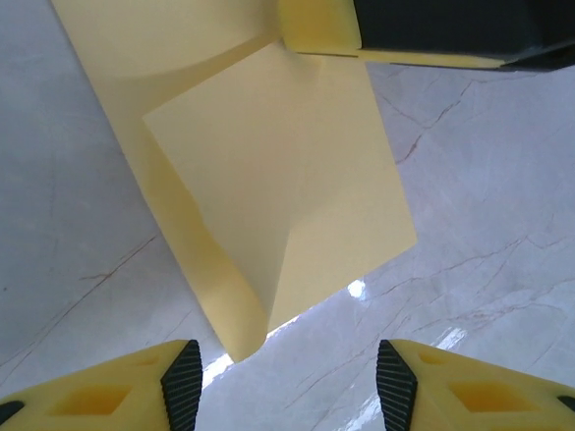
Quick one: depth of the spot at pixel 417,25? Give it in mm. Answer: around 81 millimetres
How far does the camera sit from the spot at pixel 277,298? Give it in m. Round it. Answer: around 0.14 metres
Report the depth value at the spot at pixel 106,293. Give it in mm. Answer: around 117 millimetres
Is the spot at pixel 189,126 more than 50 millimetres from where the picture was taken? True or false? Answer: true
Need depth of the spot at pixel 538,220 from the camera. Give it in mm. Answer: around 203 millimetres
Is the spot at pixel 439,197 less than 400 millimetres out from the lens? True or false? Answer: true
